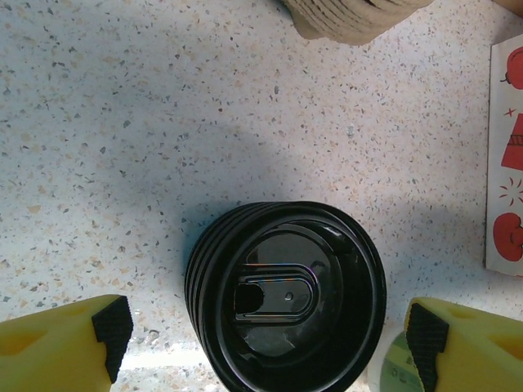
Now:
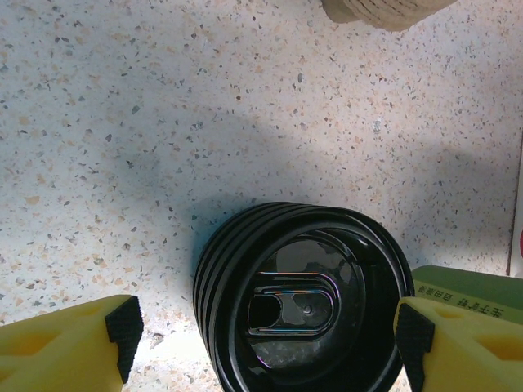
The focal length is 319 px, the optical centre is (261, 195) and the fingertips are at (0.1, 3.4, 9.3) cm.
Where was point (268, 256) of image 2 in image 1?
[250, 246]
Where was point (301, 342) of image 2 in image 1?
[284, 327]
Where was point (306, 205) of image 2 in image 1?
[283, 202]
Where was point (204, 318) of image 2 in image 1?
[194, 311]
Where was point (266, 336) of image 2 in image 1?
[252, 322]
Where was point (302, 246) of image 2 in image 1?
[282, 239]
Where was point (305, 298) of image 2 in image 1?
[286, 286]
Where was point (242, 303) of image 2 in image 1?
[226, 289]
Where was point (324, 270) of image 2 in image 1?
[302, 261]
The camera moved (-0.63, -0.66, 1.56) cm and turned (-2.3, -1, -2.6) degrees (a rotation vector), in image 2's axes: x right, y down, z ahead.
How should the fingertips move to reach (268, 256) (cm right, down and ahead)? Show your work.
In image 1: (250, 246)
Lens distortion: small
With the camera's turn undone = (250, 246) rotated by (2.3, 1, 2.6) degrees = (254, 233)
Disparity in y = 233 − 256 = -23 px
Pixels from centre = 233 − 195 = 38 px
Depth = (focal length × move down − pixels from centre × move ahead) / disparity = (319 × (-0.66) − 38 × 1.56) / (-23) = (-210.54 − 59.28) / (-23) = -269.82 / (-23) = 11.7 cm
Right of the camera = (x − centre x) × depth / focal length = (268 − 261) × 11.7 / 319 = 0.3 cm
Down from the camera = (y − centre y) × depth / focal length = (256 − 195) × 11.7 / 319 = 2.2 cm
Offset = (right, down, depth) − fingertips = (0.3, 2.2, 11.7) − (0.1, 3.4, 9.3) = (0.2, -1.2, 2.4) cm
Between the fingers? no
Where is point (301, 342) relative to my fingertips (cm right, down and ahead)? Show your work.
In image 1: (284, 327)
Lens distortion: small
With the camera's turn undone = (284, 327) rotated by (2.3, 1, 2.6) degrees = (284, 313)
Disparity in y = 313 − 342 = -29 px
Pixels from centre = 313 − 195 = 118 px
Depth = (focal length × move down − pixels from centre × move ahead) / disparity = (319 × (-0.66) − 118 × 1.56) / (-29) = (-210.54 − 184.08) / (-29) = -394.62 / (-29) = 13.6 cm
Right of the camera = (x − centre x) × depth / focal length = (301 − 261) × 13.6 / 319 = 1.7 cm
Down from the camera = (y − centre y) × depth / focal length = (342 − 195) × 13.6 / 319 = 6.3 cm
Offset = (right, down, depth) − fingertips = (1.7, 6.3, 13.6) − (0.1, 3.4, 9.3) = (1.6, 2.9, 4.3) cm
Between the fingers? no
